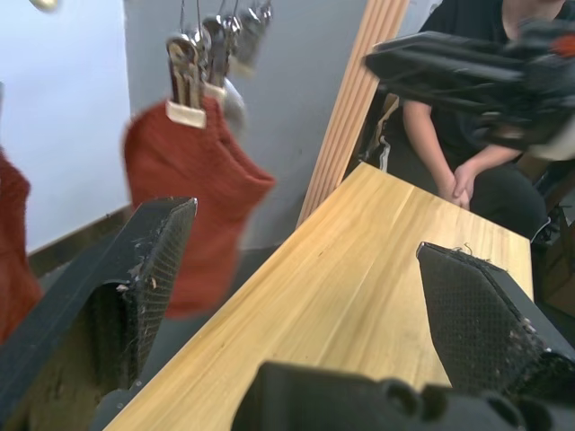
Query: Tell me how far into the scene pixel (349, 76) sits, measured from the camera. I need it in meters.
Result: 0.454
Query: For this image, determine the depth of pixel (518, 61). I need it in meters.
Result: 0.165
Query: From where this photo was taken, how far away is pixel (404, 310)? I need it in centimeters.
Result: 35.9
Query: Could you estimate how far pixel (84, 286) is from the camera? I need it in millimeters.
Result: 60
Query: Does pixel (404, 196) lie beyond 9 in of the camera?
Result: yes
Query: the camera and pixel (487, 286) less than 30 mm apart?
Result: no
